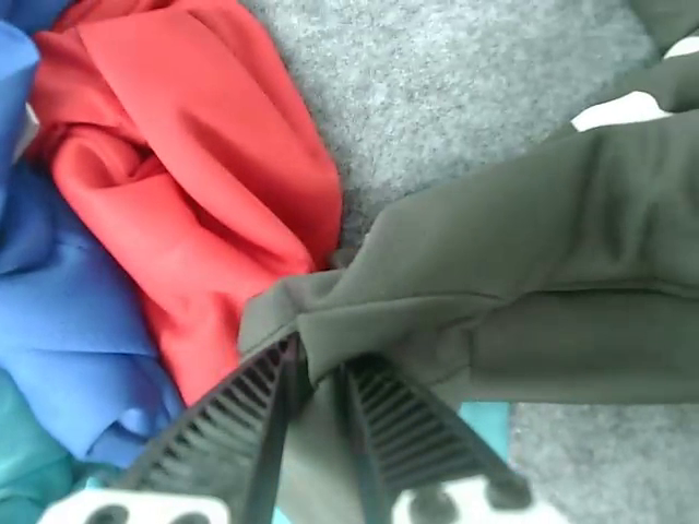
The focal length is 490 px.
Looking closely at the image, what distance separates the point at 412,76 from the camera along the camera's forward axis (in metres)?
0.171

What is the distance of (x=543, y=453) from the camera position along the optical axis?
6.55 inches

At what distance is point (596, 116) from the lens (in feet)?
0.483

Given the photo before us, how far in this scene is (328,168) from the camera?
0.518ft

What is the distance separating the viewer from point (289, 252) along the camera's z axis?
12.9cm

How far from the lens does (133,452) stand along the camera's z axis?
0.132 metres

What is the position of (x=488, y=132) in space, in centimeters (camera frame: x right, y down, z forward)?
(4.8, -4.4, 16.6)

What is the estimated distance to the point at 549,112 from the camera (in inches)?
6.39

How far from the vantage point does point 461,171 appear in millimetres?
168

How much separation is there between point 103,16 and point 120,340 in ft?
0.323

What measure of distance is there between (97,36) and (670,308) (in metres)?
0.174

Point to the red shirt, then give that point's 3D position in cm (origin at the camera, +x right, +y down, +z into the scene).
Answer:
(187, 186), at (-4.0, -1.9, 12.3)

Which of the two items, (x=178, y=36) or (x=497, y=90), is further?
(x=497, y=90)

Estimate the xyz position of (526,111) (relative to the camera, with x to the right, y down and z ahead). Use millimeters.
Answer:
(59, -50, 164)

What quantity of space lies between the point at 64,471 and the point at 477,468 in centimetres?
16.4

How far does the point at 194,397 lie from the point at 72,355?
0.036m

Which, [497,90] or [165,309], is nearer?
[165,309]

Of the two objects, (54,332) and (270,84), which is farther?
(270,84)
